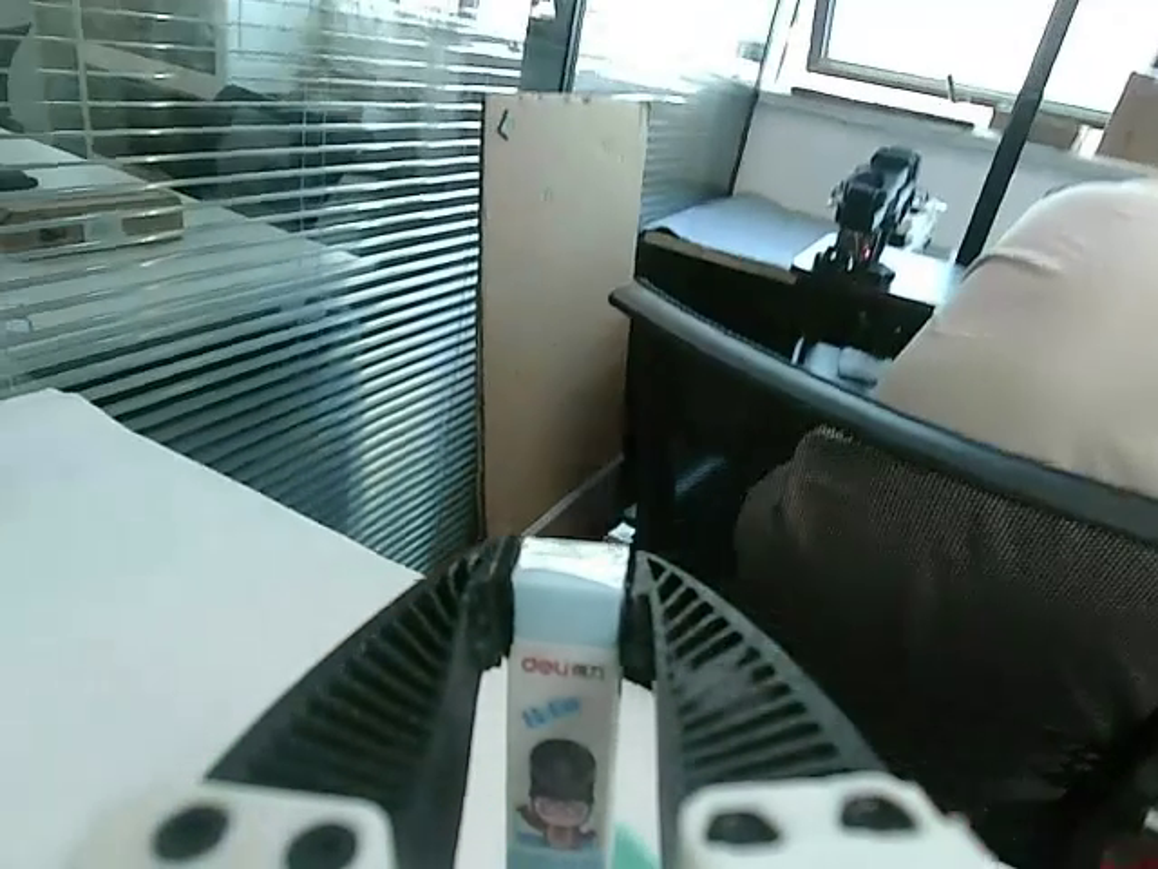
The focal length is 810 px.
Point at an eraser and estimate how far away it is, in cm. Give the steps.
Location: (565, 716)
Opposite edges: (508, 718), (618, 720)
Size in the image = √((618 − 508)² + (720 − 718)²) = 110 px
True size ≈ 1.8 cm
Depth = focal length × true size / size in the image = 810 × 1.8 / 110 = 13.3 cm
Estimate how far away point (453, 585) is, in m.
0.119
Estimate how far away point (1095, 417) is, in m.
0.537
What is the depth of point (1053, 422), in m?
0.552
